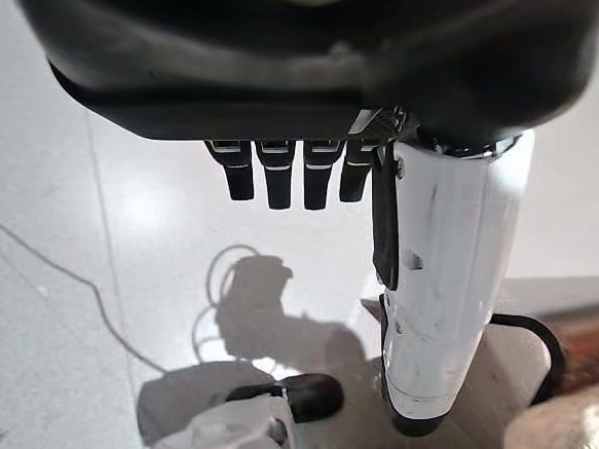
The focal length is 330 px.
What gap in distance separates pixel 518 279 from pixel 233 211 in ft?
1.770

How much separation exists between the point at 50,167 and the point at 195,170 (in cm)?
24.8

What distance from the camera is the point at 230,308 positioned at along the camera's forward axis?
0.557 metres

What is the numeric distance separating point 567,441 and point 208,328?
47.8cm

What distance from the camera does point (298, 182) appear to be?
0.645 m

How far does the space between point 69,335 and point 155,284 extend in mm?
144

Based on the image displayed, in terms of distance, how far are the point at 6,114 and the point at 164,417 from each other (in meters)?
0.603

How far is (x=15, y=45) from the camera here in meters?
0.647

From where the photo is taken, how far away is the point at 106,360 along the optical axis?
1.670 feet

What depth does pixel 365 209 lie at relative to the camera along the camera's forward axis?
0.646m

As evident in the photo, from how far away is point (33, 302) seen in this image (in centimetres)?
51.9

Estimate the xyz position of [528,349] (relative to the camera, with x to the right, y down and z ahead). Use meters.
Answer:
(0.417, 0.228, 0.597)

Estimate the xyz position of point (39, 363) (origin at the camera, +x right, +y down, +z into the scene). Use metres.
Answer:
(-0.394, 0.210, 0.495)

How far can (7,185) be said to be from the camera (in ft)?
1.852

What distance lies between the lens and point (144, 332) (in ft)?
1.735

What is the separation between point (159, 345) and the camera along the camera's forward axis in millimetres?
526

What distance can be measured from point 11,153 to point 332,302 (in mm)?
624

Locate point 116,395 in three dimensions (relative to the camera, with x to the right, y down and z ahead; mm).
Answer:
(-277, 258, 496)
